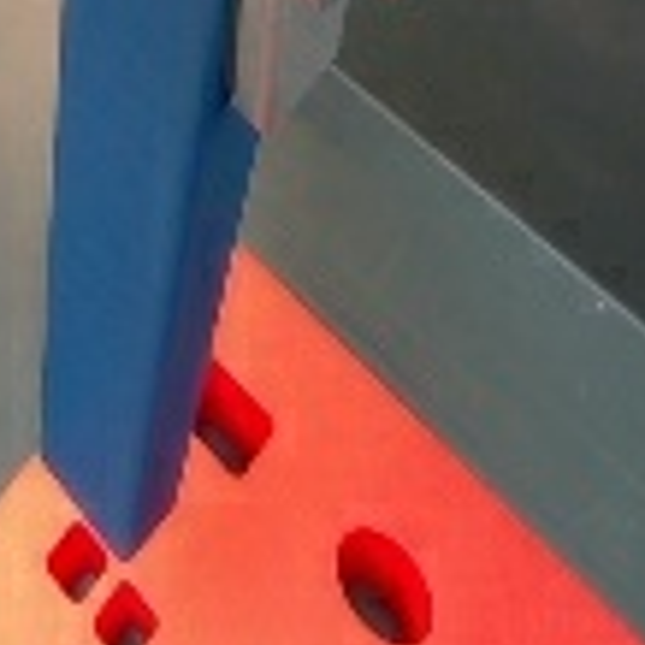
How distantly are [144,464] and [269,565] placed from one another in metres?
0.16

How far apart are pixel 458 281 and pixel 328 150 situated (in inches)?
3.12

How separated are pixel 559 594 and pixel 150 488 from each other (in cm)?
20.0

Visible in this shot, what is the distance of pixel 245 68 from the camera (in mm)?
127

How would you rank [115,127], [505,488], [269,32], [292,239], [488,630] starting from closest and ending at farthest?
[269,32]
[115,127]
[488,630]
[505,488]
[292,239]

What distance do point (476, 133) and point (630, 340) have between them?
9.8 centimetres

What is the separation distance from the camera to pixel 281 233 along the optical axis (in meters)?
0.45

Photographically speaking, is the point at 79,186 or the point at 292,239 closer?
the point at 79,186

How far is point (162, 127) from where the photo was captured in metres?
0.14

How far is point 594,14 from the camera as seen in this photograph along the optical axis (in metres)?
0.41

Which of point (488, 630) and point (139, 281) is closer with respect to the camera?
point (139, 281)

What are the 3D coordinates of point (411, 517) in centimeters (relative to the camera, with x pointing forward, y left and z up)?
(36.1, -3.1, -5.3)

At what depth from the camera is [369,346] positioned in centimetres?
43.8

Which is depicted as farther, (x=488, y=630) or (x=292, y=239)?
(x=292, y=239)

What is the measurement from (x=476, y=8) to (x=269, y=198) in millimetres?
117

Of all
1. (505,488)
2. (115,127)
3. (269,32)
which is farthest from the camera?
(505,488)

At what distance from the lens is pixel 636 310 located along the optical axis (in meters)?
0.46

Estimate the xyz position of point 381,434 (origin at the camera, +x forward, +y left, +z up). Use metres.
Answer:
(0.370, -0.021, -0.031)

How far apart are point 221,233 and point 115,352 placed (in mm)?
31

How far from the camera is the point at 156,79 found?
13.3 centimetres

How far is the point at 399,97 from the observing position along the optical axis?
480 millimetres

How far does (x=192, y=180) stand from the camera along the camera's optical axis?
142mm

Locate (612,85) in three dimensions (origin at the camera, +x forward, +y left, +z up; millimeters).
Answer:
(417, -122, 77)
